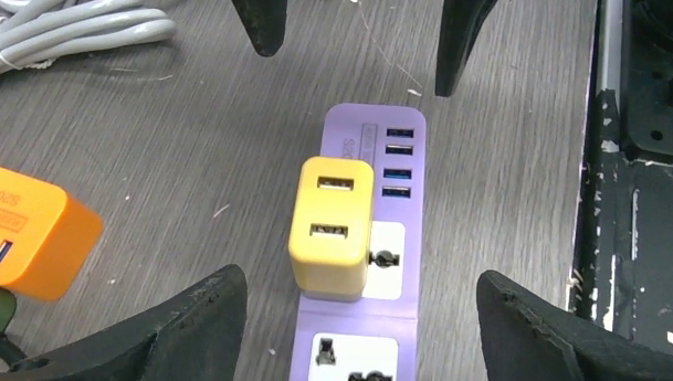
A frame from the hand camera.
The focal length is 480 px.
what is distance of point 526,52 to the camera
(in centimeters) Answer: 27.9
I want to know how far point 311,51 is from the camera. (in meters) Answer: 0.291
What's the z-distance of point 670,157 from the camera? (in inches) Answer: 9.2
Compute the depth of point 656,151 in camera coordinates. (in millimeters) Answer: 235
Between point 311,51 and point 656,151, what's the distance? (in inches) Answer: 7.8
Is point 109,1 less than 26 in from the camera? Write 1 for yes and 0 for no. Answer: 1
